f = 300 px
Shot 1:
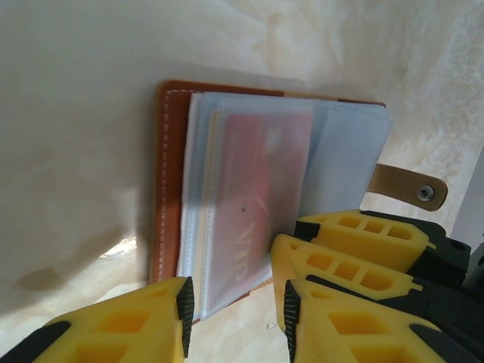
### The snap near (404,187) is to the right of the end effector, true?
Yep

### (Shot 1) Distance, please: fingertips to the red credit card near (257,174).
48mm

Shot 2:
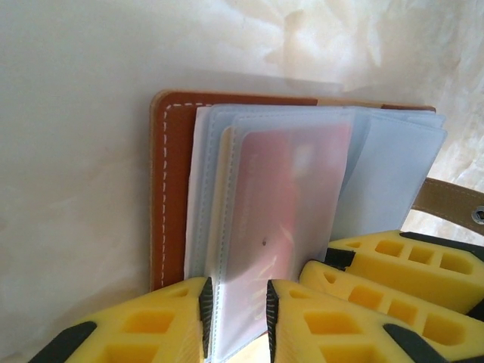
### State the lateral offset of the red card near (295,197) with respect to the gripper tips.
20mm right

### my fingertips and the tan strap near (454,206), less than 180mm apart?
Yep

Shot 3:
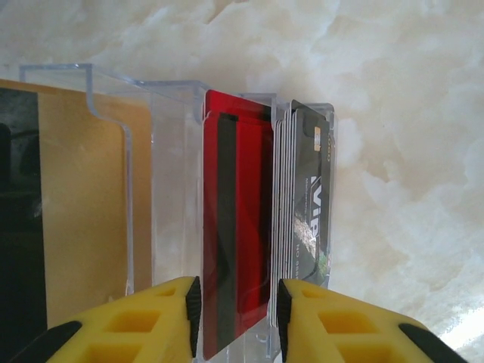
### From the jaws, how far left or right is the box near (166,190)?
45mm left

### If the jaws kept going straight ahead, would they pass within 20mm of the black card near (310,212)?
Nope

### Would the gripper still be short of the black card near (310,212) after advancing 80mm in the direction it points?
Nope

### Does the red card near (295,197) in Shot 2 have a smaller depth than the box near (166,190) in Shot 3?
Yep

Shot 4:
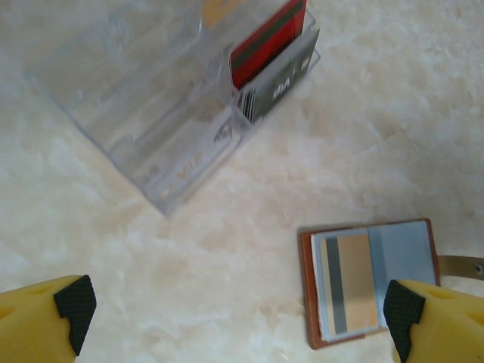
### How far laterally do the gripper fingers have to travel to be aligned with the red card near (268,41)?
21mm right

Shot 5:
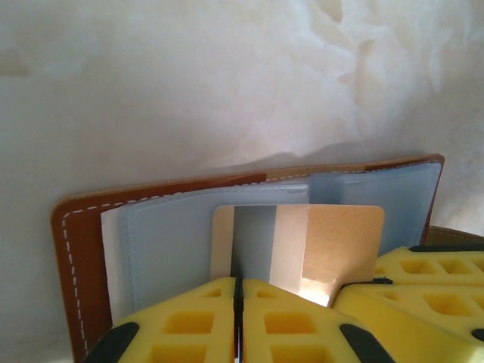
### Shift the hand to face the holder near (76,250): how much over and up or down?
39mm left / 27mm up

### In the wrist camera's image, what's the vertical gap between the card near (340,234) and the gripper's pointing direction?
17mm up

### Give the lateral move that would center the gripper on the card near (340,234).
31mm right

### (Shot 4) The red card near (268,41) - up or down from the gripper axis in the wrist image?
Up

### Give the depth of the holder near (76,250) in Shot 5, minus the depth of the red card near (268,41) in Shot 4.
-148mm

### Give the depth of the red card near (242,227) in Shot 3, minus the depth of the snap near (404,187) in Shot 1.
-73mm

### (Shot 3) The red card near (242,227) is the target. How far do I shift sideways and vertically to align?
1mm right / 7mm up

